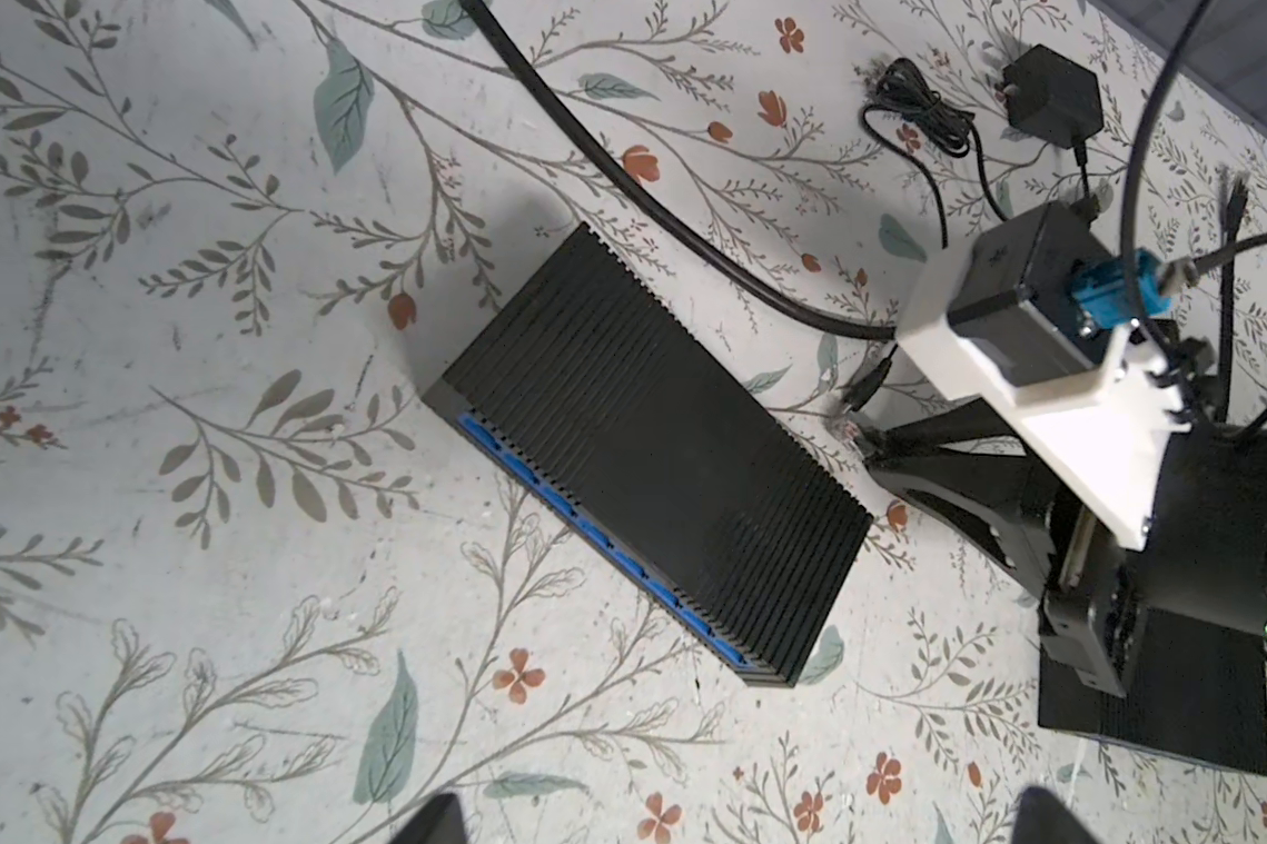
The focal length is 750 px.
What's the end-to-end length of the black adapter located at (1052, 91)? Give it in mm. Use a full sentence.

The maximum extent of the black adapter located at (1052, 91) is roughly 61 millimetres.

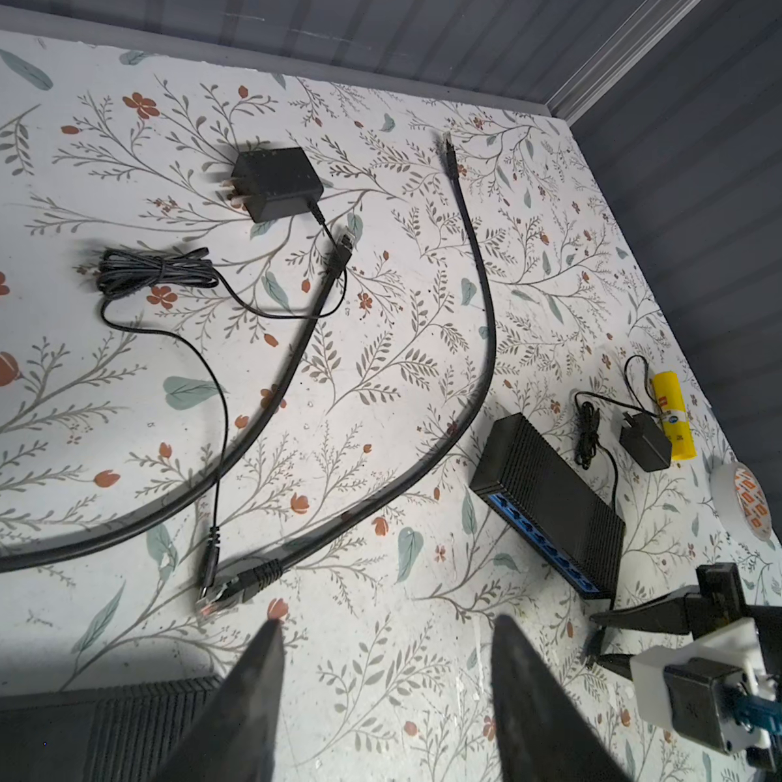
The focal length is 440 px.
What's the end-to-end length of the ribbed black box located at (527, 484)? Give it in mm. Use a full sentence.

The maximum extent of the ribbed black box located at (527, 484) is roughly 144 millimetres.

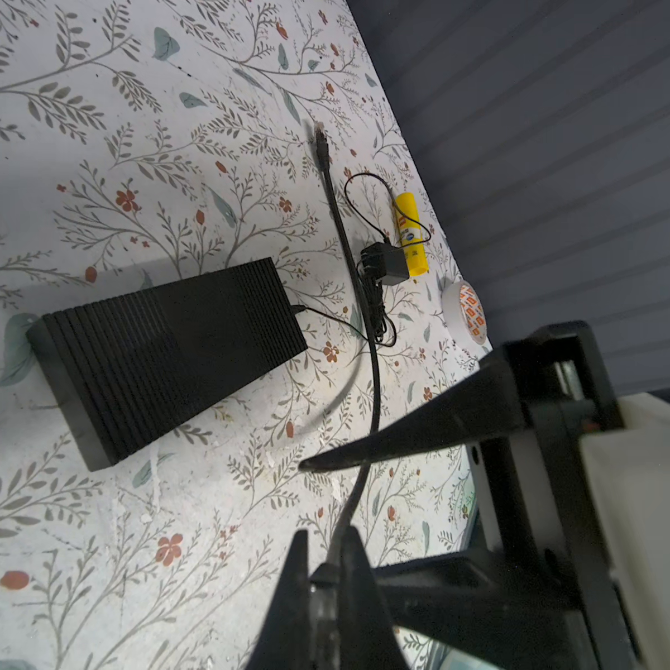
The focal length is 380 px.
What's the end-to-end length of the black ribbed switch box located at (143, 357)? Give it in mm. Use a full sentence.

The maximum extent of the black ribbed switch box located at (143, 357) is roughly 139 millimetres.

